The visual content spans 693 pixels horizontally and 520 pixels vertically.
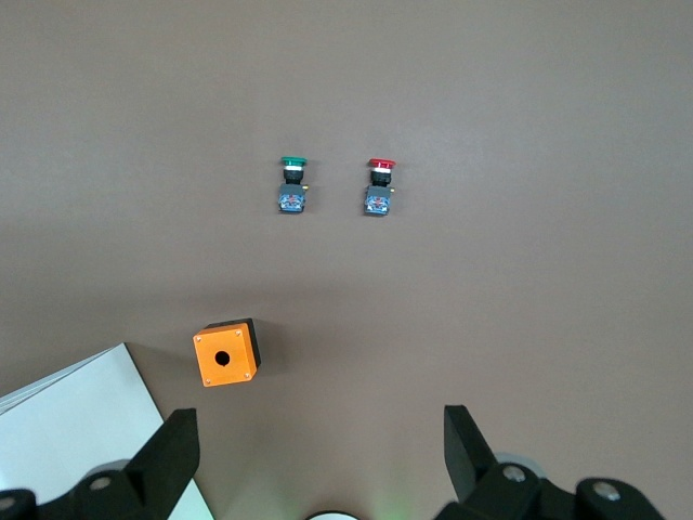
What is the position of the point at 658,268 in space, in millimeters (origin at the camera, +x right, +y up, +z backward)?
(468, -10, -627)

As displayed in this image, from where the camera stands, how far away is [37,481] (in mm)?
425

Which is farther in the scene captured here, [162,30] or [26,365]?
[26,365]

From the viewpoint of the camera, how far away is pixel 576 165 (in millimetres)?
610

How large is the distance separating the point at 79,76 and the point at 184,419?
0.668m

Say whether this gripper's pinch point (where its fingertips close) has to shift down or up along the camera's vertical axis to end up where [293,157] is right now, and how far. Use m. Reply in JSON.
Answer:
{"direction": "up", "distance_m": 0.207}

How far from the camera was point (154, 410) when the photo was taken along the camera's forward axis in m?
0.668

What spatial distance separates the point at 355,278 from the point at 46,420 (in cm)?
41.9

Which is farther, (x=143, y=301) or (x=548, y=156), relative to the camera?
(x=143, y=301)

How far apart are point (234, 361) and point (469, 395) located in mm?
367

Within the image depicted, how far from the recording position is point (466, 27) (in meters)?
0.588

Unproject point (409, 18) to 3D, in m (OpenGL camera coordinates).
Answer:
(0.086, 0.343, -0.588)

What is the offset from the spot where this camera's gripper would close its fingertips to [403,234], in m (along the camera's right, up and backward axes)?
(0.092, 0.100, -0.467)

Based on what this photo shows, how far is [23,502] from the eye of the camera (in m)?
0.096

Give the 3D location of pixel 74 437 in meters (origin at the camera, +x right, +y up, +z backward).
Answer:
(-0.326, -0.208, -0.492)

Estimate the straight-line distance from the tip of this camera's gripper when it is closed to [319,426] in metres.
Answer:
0.553

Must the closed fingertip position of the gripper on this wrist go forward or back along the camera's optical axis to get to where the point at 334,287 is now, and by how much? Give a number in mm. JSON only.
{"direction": "forward", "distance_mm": 480}

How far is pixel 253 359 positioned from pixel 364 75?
44.6cm

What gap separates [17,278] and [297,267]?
443 mm

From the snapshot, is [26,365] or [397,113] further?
[26,365]

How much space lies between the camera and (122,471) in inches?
4.44

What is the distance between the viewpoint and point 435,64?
1.956ft

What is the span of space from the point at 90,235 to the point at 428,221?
0.519 metres

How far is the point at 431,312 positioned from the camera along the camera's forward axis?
2.117 feet

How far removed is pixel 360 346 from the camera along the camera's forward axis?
0.656 m
